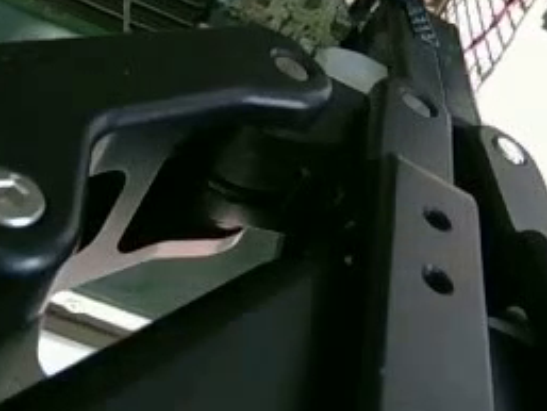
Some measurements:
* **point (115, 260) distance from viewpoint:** 0.106 meters
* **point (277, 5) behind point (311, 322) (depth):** 0.275 meters
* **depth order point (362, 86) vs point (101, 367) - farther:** point (362, 86)
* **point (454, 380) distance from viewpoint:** 0.075 meters
